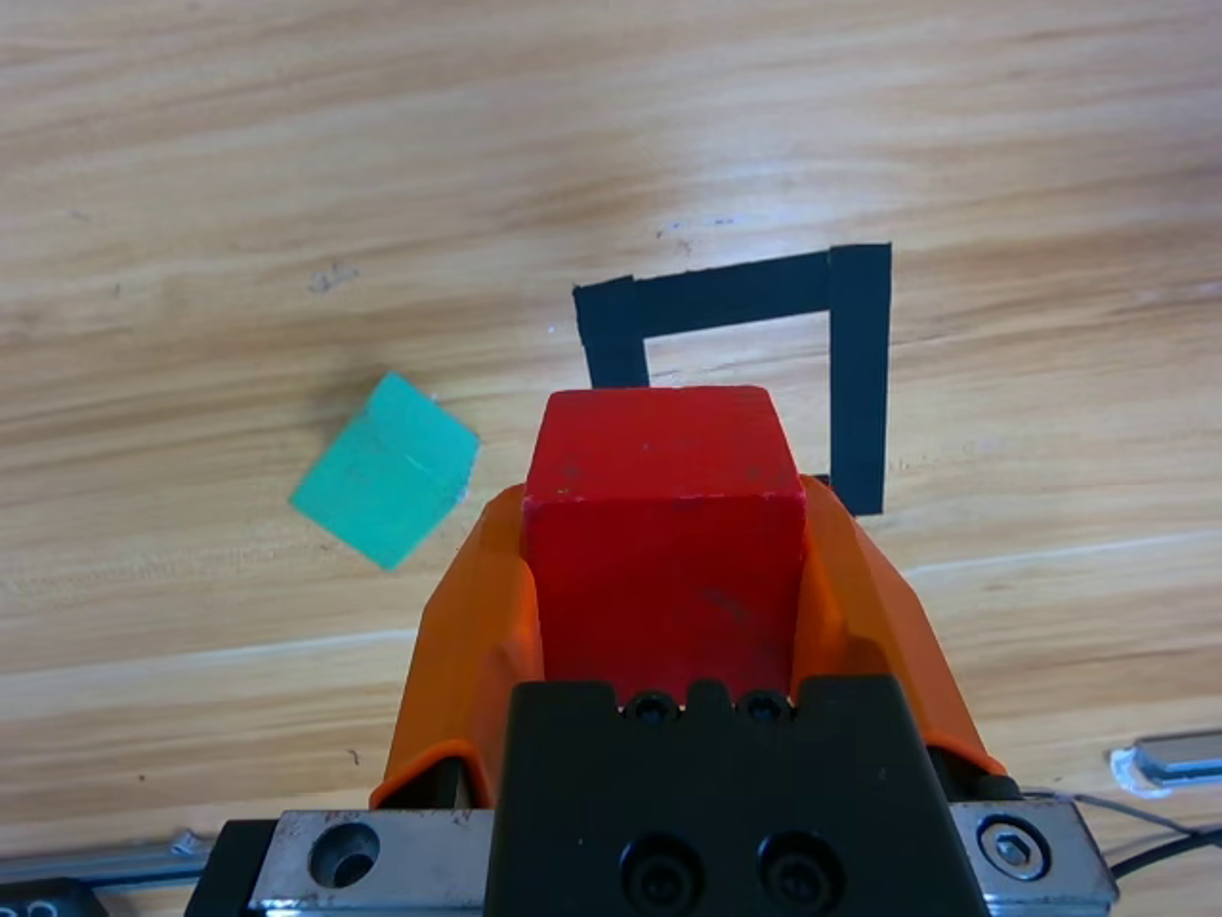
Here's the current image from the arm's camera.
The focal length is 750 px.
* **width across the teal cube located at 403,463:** 40 millimeters
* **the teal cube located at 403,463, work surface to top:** 41 millimeters
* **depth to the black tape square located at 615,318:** 249 millimeters
